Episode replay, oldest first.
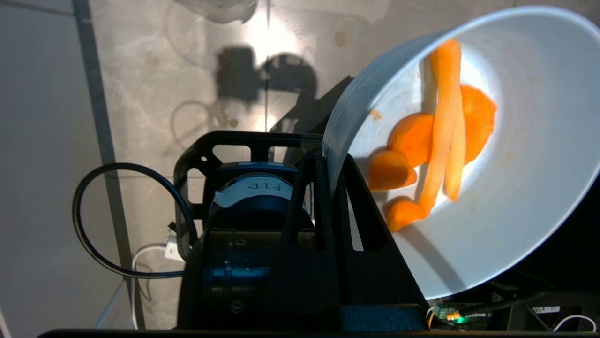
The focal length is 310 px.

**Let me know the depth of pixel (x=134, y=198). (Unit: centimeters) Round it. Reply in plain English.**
Looks like 78 cm.

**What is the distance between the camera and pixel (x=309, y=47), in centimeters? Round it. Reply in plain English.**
It's 71 cm away.

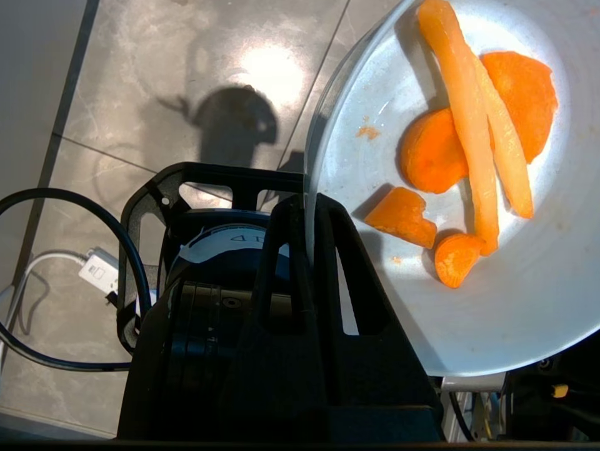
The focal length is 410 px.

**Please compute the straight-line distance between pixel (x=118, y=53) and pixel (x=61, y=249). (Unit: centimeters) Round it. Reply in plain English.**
Looks like 35 cm.

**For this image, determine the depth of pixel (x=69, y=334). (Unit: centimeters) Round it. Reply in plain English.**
Looks like 75 cm.

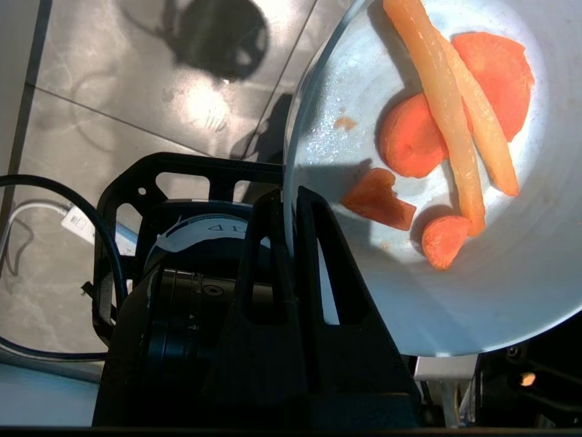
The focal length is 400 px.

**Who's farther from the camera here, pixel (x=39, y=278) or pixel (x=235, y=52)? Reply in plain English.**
Pixel (x=39, y=278) is the farther one.

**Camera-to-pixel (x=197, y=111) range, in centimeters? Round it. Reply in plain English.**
Pixel (x=197, y=111) sits about 67 cm away.

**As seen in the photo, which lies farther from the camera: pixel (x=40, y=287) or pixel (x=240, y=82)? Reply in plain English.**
The farther one is pixel (x=40, y=287).

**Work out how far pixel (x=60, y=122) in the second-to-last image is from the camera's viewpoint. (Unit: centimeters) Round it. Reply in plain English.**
I'd say 65 cm.

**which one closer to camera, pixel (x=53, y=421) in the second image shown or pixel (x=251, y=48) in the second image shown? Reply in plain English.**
Pixel (x=251, y=48) in the second image shown is closer to the camera.

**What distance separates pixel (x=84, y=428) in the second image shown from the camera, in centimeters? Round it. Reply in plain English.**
Depth: 82 cm.

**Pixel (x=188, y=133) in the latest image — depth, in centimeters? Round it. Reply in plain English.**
Its depth is about 68 cm.

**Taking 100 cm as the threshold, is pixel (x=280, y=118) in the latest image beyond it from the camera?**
nope

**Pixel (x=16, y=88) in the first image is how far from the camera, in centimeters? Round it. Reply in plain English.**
Somewhere near 42 cm.

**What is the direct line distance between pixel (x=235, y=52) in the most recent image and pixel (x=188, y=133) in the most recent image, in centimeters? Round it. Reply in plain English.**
Around 16 cm.

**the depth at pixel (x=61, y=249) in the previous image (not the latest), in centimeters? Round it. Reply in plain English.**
About 70 cm.

